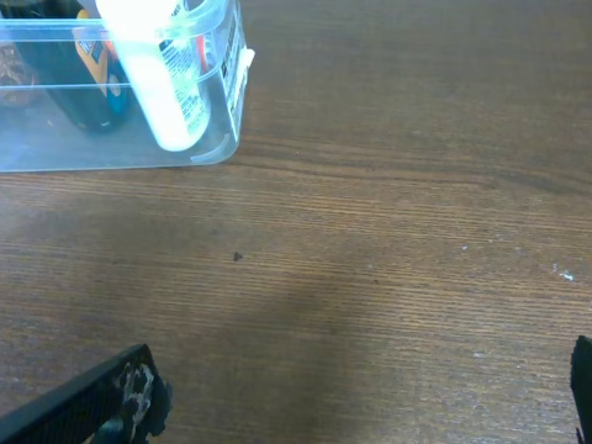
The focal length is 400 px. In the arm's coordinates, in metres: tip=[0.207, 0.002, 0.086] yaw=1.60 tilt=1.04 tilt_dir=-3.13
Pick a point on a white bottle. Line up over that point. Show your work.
White bottle: pixel (160, 62)
Where the gripper would land: (339, 427)
Error right in the image ≈ -0.089 m
Error up in the image ≈ 0.140 m
Image right, in the arm's axes = (cos(yaw), sin(yaw)) = (cos(1.60), sin(1.60)) = (-0.029, 1.000)
Image up, in the arm's axes = (-sin(yaw), cos(yaw)) = (-1.000, -0.029)
Move = error right * image right + error up * image up = -0.089 * (-0.029, 1.000) + 0.140 * (-1.000, -0.029) = (-0.137, -0.093) m
Goal = tip + move = (0.207, 0.002) + (-0.137, -0.093) = (0.070, -0.091) m
Distance to move = sqrt((-0.137)^2 + (-0.093)^2) = 0.166 m
Lined up before moving (within 0.02 m)? 0.166 >= 0.02, so no
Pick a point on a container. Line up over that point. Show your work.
Container: pixel (95, 93)
Where the gripper would land: (339, 427)
Error right in the image ≈ -0.127 m
Error up in the image ≈ 0.139 m
Image right, in the arm's axes = (cos(yaw), sin(yaw)) = (cos(1.60), sin(1.60)) = (-0.029, 1.000)
Image up, in the arm's axes = (-sin(yaw), cos(yaw)) = (-1.000, -0.029)
Move = error right * image right + error up * image up = -0.127 * (-0.029, 1.000) + 0.139 * (-1.000, -0.029) = (-0.135, -0.131) m
Goal = tip + move = (0.207, 0.002) + (-0.135, -0.131) = (0.072, -0.129) m
Distance to move = sqrt((-0.135)^2 + (-0.131)^2) = 0.188 m
Lined up before moving (within 0.02 m)? 0.188 >= 0.02, so no
